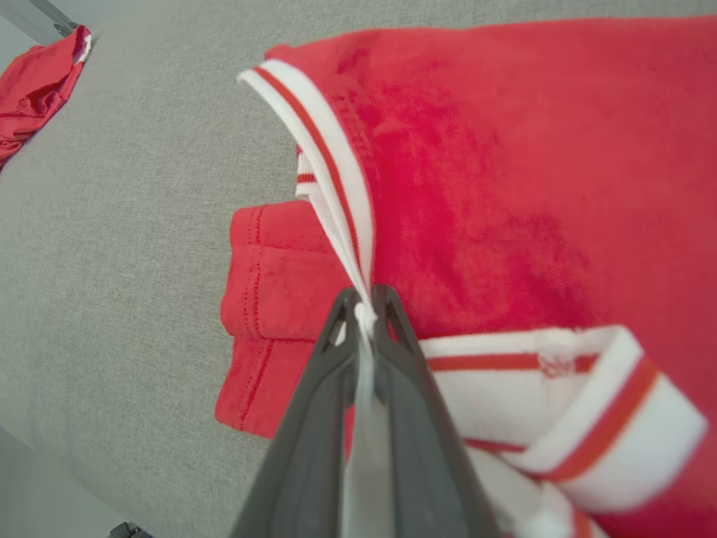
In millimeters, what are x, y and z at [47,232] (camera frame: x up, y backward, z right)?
(33, -318, -281)

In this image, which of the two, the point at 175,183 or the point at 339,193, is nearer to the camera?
the point at 339,193

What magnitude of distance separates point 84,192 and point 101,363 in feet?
0.51

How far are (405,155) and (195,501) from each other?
0.21 m

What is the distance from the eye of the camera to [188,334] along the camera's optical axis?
21.9cm

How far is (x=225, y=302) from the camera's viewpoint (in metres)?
0.18

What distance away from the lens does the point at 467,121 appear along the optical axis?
0.15 metres

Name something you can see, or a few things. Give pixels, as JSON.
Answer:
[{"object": "folded garment", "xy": [545, 187]}]

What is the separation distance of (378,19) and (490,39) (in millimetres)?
102

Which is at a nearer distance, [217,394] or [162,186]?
[217,394]

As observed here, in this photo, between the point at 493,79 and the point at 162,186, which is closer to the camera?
the point at 493,79

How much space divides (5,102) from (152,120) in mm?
290

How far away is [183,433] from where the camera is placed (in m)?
0.21

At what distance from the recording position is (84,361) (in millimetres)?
259

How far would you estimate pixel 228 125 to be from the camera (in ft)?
0.83

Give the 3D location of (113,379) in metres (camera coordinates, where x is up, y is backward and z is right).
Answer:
(-0.075, -0.242, -0.166)

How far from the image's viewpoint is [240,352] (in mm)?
183

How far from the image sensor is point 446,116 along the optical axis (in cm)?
15.0
